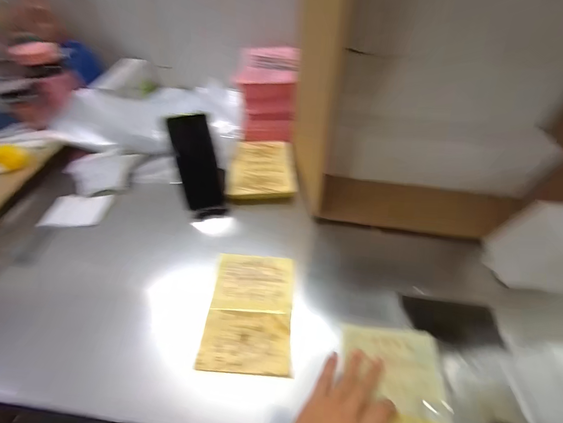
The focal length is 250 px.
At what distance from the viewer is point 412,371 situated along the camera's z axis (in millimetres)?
313

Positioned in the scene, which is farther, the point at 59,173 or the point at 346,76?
the point at 59,173

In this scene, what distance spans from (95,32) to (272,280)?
0.744 metres

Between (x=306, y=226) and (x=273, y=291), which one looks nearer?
(x=273, y=291)

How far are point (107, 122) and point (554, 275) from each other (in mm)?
804

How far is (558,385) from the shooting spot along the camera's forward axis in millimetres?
254

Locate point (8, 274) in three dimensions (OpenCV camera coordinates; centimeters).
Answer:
(-47.0, 10.8, 43.7)

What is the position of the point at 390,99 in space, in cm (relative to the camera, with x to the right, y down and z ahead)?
(17.5, -17.9, 40.5)

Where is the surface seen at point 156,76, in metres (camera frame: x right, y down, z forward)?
(-0.328, -0.354, 0.667)

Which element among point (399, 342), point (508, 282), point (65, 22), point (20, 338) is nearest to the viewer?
point (399, 342)

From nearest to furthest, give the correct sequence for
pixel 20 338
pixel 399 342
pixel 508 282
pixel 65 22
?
1. pixel 399 342
2. pixel 508 282
3. pixel 20 338
4. pixel 65 22

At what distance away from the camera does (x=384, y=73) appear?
0.403 m

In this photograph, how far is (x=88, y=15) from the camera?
599 millimetres

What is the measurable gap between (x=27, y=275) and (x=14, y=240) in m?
0.075

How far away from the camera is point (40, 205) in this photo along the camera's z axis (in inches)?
19.30

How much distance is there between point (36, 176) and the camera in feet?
1.554

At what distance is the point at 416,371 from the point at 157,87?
807 millimetres

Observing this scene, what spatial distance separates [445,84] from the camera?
375mm

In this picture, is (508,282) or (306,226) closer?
(508,282)

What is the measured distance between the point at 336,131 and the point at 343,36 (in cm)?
14.4

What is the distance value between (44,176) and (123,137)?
0.521 feet

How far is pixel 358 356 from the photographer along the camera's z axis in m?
0.322

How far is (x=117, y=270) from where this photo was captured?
1.956 ft
